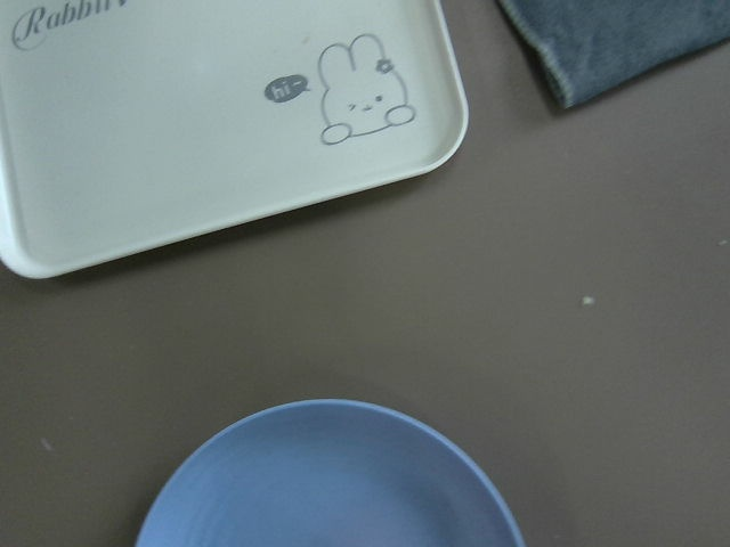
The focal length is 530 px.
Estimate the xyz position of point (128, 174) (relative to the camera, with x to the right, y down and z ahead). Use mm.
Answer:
(-151, -61, 334)

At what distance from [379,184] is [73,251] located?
0.646ft

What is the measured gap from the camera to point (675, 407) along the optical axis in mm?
292

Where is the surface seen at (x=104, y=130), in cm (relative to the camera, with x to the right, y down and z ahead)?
(-16.8, -9.1, 33.9)

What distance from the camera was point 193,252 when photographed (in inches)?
12.91

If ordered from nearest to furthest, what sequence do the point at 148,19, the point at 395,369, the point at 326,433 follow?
the point at 326,433, the point at 395,369, the point at 148,19

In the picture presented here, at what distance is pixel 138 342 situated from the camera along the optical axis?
1.069ft

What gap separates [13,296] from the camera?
0.337 m

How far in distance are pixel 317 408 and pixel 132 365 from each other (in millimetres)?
126

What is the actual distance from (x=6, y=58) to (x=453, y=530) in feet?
1.341

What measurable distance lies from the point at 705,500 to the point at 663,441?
0.123 feet

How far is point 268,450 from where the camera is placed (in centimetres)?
28.9

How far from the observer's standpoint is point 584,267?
0.304 metres

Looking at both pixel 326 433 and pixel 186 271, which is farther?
pixel 186 271

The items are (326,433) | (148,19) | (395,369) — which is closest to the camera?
(326,433)

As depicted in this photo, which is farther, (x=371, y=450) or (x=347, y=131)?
(x=347, y=131)

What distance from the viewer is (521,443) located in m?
0.298

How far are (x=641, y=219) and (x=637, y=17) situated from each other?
0.115 metres

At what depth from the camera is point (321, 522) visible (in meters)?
0.296

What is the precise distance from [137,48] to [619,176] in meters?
0.311

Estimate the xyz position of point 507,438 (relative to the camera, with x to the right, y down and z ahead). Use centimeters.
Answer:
(8.0, 9.4, 29.9)

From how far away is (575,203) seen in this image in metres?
0.307

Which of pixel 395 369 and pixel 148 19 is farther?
pixel 148 19
